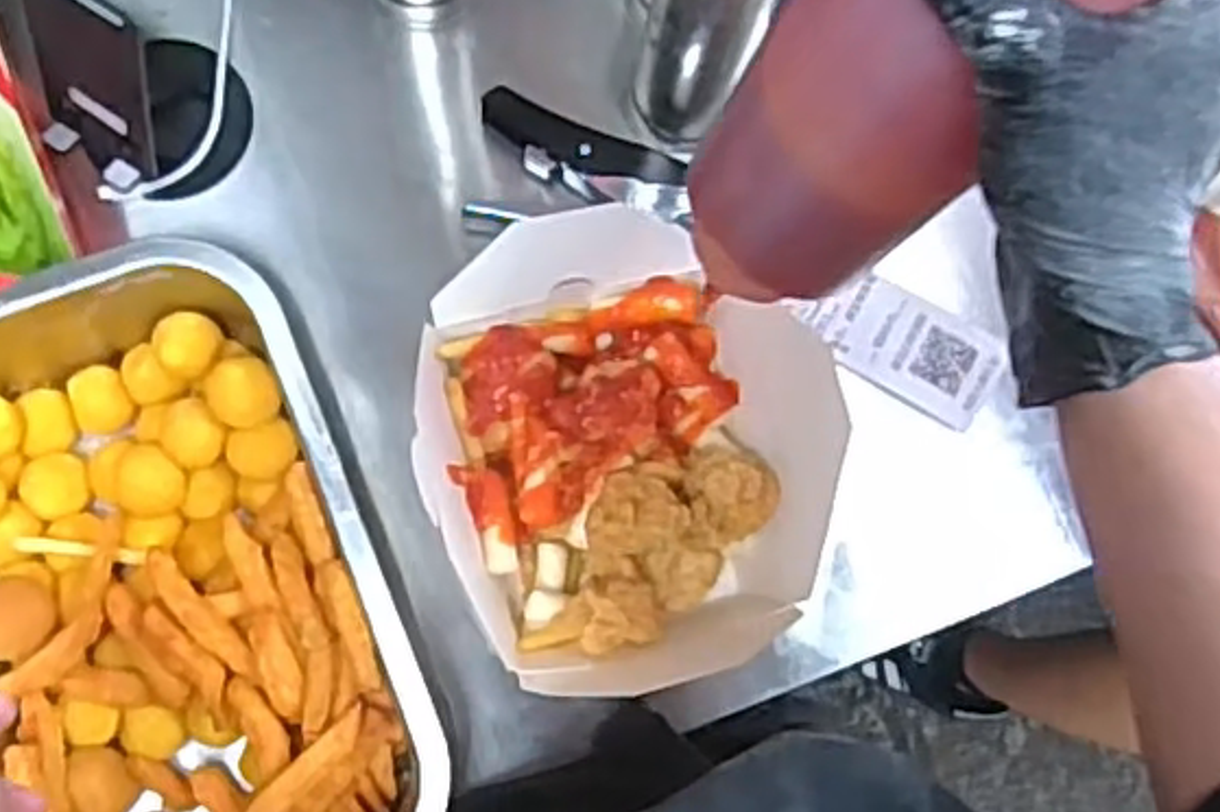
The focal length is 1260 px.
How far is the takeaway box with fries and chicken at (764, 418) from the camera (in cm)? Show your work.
Opposite edges: (617, 205), (617, 701)
True span: about 23.5 cm
Span in the image = 701 - 205 = 496 px
Depth = focal length * true span / span in the image = 1260 * 23.5 / 496 = 59.7 cm
